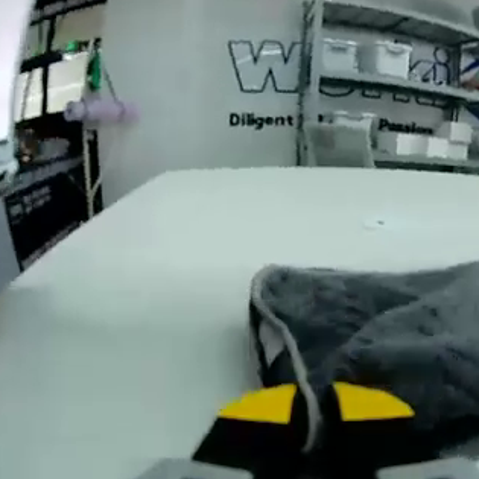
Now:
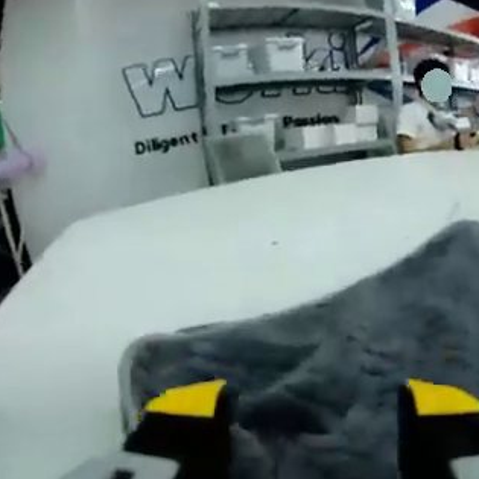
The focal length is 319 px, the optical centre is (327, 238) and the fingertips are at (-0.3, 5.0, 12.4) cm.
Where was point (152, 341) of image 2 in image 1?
[284, 270]
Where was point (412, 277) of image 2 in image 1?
out of view
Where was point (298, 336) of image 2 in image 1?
[422, 292]
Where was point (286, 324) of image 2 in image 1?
[411, 281]
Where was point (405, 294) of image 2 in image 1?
out of view
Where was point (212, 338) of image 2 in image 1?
[342, 278]
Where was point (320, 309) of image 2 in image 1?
[439, 276]
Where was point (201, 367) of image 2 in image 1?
[332, 299]
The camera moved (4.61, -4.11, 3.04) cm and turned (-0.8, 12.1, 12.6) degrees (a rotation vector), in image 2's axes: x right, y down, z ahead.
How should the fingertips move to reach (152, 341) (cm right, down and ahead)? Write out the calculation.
Same point in image 1: (284, 270)
Lens distortion: too large to triangulate
Depth ≈ 19.0 cm
Right of the camera ≈ -12.2 cm
Down from the camera ≈ 7.2 cm
Offset = (right, down, depth) - fingertips = (-12.2, 7.2, 19.0) - (-0.3, 5.0, 12.4) = (-11.9, 2.2, 6.6) cm
Between the fingers? no
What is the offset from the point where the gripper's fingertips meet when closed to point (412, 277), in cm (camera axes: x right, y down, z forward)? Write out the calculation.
Same point in image 1: out of view, so can't triangulate
Depth ≈ 25.1 cm
Right of the camera ≈ 6.9 cm
Down from the camera ≈ 3.2 cm
Offset = (right, down, depth) - fingertips = (6.9, 3.2, 25.1) - (-0.3, 5.0, 12.4) = (7.2, -1.8, 12.7) cm
Between the fingers? no
